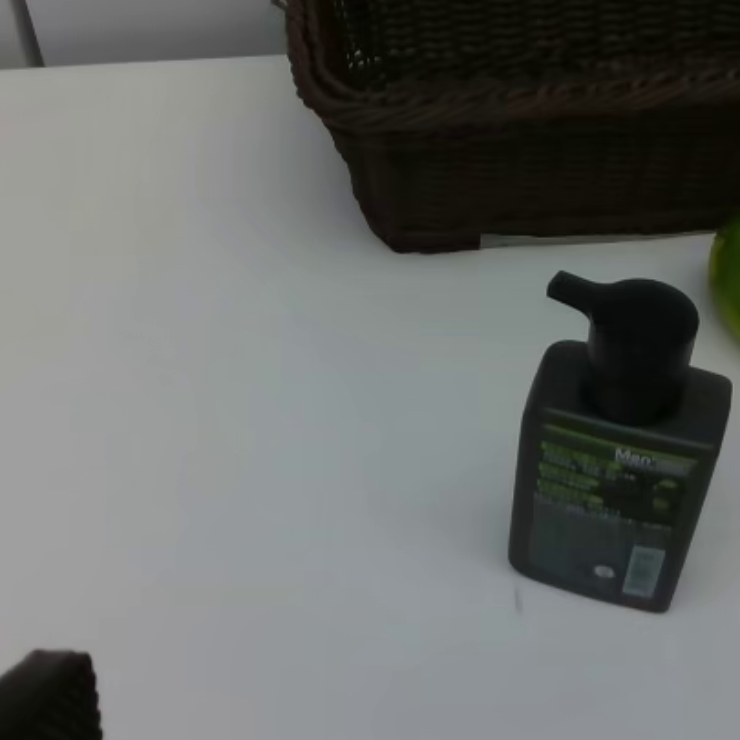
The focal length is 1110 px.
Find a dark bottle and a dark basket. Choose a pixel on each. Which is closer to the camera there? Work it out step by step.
Dark bottle: at (622, 421), depth ~ 34.6 cm
Dark basket: at (496, 99), depth ~ 45.7 cm
Compare the depths: 34.6 < 45.7
Answer: dark bottle
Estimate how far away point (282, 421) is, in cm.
47.1
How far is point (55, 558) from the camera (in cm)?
42.6
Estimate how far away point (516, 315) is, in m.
0.514
